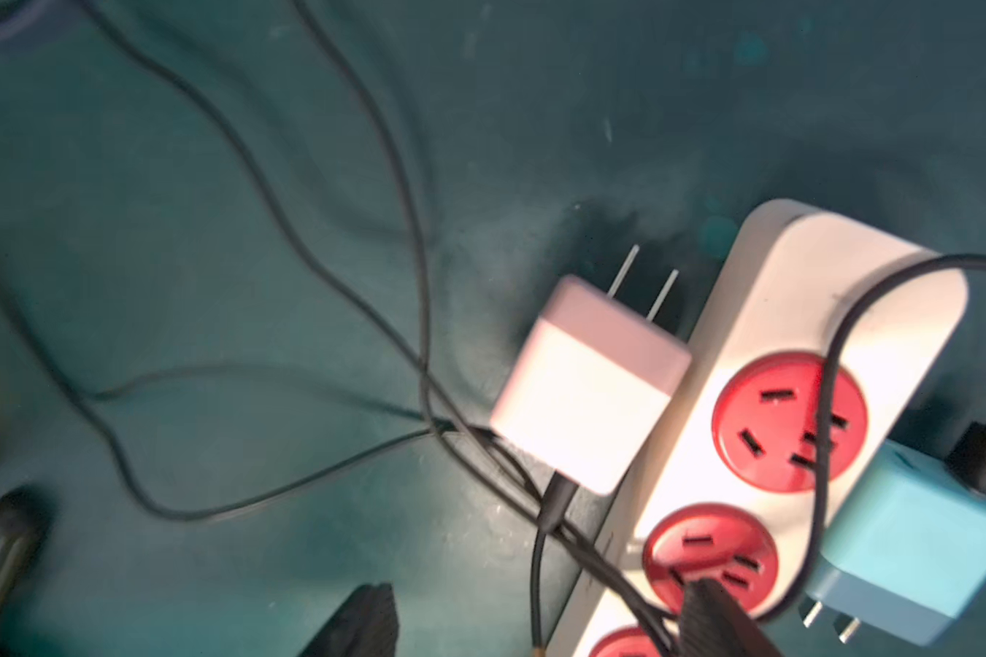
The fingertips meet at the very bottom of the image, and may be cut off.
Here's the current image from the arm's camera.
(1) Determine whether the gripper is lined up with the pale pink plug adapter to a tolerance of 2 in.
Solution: Yes.
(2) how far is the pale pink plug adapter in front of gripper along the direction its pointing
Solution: 1.8 in.
